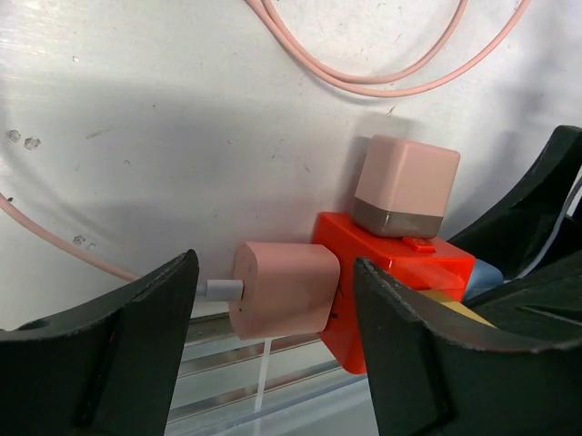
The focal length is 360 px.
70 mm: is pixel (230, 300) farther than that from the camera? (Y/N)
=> Y
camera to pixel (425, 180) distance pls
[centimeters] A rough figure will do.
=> 16 cm
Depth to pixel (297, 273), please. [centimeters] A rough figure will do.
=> 16 cm
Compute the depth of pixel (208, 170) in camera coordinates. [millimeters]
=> 154 mm
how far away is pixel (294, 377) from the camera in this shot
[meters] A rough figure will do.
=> 0.23 m
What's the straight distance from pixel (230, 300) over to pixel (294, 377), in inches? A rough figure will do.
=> 4 in
